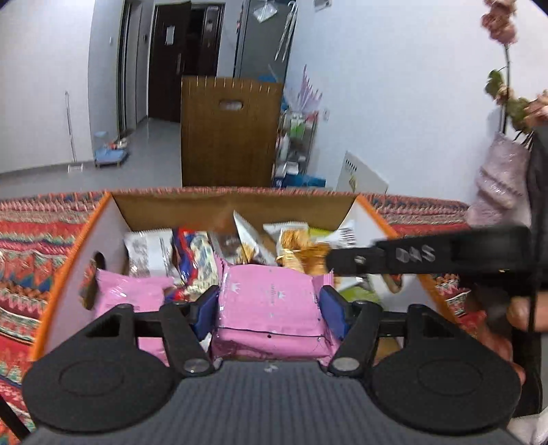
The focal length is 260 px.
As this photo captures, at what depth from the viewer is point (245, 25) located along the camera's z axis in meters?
2.054

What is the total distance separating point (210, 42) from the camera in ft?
11.025

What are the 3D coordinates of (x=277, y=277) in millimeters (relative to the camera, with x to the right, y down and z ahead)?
(3, 31, 160)

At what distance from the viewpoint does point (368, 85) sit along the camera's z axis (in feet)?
3.660

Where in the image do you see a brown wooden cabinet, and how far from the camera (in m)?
(229, 137), 0.942 m

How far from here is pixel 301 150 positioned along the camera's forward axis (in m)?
1.940

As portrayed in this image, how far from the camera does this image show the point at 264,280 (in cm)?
15.6

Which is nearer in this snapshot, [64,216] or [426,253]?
[426,253]

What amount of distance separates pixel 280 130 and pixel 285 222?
1.645 meters

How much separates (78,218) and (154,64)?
4.212m

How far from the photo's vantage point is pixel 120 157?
2.178m

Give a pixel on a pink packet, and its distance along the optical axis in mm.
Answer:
[271, 322], 129 mm

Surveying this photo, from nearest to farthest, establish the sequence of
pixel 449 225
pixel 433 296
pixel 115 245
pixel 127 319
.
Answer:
pixel 127 319 < pixel 433 296 < pixel 115 245 < pixel 449 225

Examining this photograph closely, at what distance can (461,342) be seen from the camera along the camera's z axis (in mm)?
56

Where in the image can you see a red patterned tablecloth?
[34, 240]

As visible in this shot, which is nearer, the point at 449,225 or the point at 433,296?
the point at 433,296

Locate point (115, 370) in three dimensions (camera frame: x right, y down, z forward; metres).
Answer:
(-0.040, 0.036, 0.049)

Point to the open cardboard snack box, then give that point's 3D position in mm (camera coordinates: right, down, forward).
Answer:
(236,205), at (-43, -27, 312)

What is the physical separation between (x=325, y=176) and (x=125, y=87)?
3.021 m

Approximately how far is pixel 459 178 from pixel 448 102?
0.905ft

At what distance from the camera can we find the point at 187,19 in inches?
111.99
